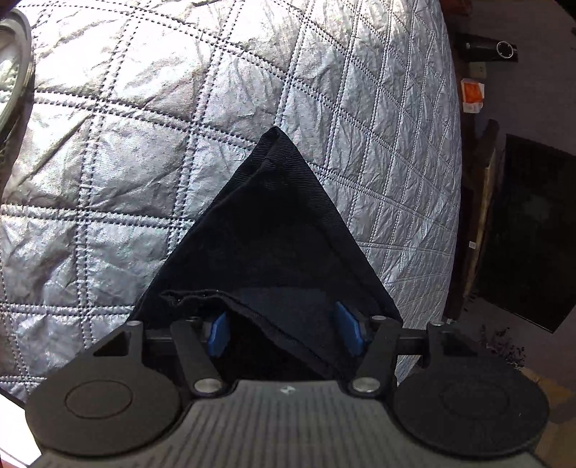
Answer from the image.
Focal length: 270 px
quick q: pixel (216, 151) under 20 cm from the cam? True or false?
True
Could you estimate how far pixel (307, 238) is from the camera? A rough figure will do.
About 19 cm
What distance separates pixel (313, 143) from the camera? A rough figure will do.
About 18 cm
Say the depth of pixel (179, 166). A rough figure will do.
About 12 cm
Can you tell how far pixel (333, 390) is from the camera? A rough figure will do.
About 6 cm
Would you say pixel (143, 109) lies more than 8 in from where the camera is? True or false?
False
